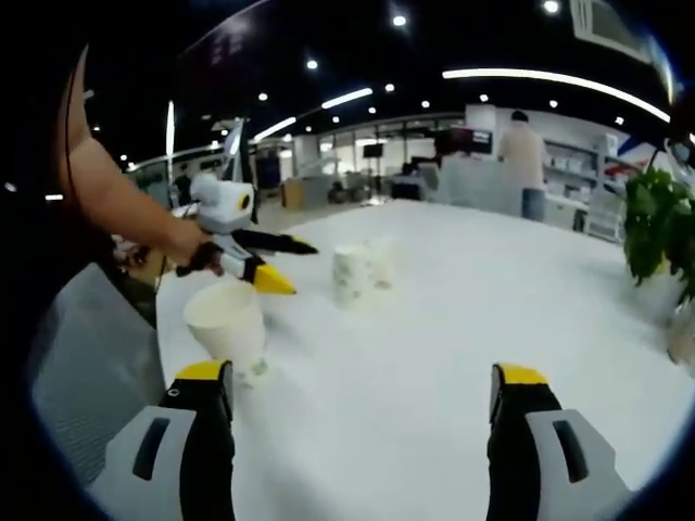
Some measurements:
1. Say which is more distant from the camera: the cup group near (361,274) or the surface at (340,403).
The cup group near (361,274)
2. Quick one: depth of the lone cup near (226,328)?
Approx. 0.145 meters
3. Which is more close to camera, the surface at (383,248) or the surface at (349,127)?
The surface at (383,248)
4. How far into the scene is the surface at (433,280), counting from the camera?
Approx. 0.391 meters
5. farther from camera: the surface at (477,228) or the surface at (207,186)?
The surface at (477,228)
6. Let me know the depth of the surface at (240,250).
Approx. 0.255 meters
